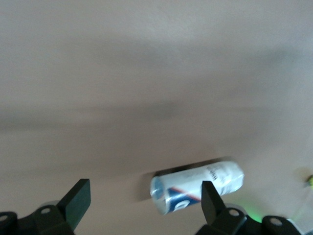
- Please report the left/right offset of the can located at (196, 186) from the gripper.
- 0.087 meters right to line up with the can located at (196, 186).
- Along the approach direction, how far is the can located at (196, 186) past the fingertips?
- Approx. 0.212 meters.
